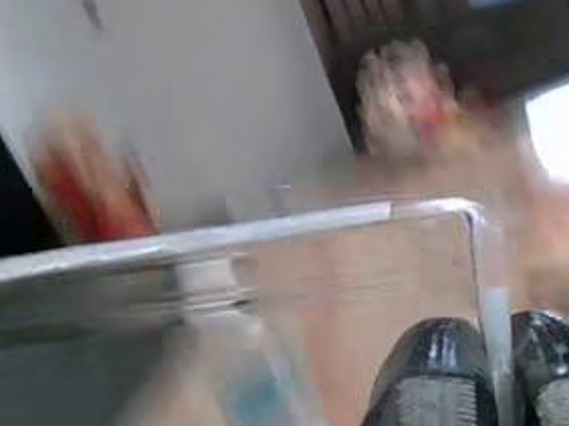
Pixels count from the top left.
How much distance separates the camera from the point at <212, 247>? Report lengths in m. Digits only.
0.117
which one is more distant the point at <255, 322> or the point at <497, 396>
point at <255, 322>
ok so the point at <182, 259> and the point at <525, 332>, which one is further away from the camera in this shot
point at <182, 259>
distance from camera to the point at <243, 255>? Report lengths in m. Digits only.
0.117
How far away does the point at <158, 299> sit from the point where this was shot? Report lengths in m. Digits only.
0.123
